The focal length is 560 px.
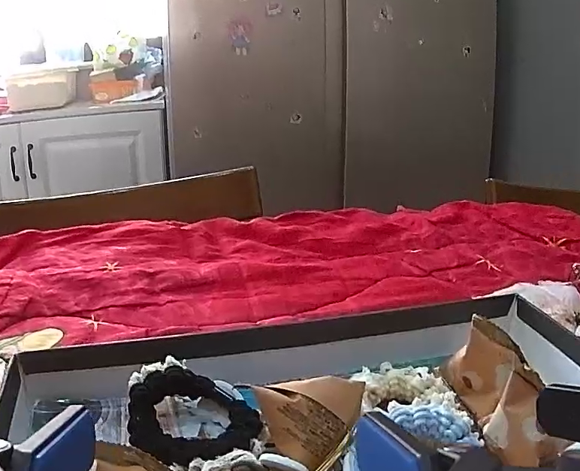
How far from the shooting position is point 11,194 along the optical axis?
162.7cm

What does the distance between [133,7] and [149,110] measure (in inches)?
22.37

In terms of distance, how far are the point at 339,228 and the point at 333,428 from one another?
35.1 centimetres

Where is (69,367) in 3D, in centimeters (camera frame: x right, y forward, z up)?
(-11.8, 27.9, -7.1)

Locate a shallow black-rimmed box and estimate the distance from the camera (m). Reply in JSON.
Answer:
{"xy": [238, 334], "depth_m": 0.307}

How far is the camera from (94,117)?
1639 millimetres

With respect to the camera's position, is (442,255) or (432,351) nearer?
(432,351)

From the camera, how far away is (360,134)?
4.799 ft

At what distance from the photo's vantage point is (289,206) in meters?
1.472

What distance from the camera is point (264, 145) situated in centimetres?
141.5

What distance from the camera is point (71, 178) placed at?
1661 mm

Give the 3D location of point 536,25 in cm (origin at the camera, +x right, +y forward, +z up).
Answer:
(69.6, 138.1, 59.3)

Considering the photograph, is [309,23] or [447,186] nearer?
[309,23]

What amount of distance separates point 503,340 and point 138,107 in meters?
1.563

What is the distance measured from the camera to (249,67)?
53.16 inches

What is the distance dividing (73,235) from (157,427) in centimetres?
34.0

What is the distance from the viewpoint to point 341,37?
4.517 ft

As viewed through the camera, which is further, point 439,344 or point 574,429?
point 439,344
